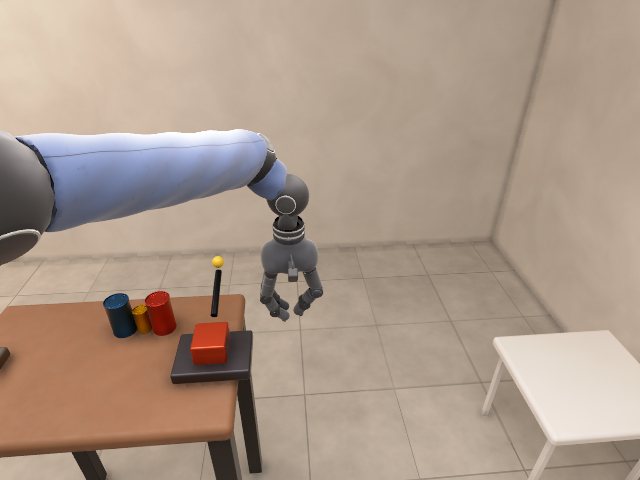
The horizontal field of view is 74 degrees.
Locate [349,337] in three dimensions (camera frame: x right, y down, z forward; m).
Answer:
(0.142, 0.470, 2.041)

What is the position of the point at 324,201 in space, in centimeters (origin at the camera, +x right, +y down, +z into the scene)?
(2.7, -22.9, 251.4)

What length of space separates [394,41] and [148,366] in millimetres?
1855

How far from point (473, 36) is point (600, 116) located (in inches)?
28.12

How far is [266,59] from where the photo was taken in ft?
6.780

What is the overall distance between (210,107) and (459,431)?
1868 millimetres

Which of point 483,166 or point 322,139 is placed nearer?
point 322,139

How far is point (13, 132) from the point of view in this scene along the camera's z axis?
84.57 inches

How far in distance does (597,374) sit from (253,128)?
183.6 centimetres

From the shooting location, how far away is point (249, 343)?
92.2 cm

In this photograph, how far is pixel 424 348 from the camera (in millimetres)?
1984

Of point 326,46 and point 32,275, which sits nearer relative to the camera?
point 326,46

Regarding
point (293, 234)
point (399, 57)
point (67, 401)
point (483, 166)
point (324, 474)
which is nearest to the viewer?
point (293, 234)

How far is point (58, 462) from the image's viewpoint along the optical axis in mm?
1519

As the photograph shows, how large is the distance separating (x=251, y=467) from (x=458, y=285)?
1.467 meters

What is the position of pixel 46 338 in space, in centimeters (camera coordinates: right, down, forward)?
(-62.6, 22.5, 97.0)

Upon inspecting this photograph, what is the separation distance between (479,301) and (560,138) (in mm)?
903

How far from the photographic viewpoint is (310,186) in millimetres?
2453

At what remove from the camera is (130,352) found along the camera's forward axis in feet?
3.069

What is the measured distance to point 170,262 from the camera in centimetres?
255.5

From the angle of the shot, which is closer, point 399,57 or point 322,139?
point 399,57

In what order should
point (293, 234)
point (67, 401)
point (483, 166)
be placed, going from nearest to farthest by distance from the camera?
point (293, 234) → point (67, 401) → point (483, 166)

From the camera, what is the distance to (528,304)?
2248 mm
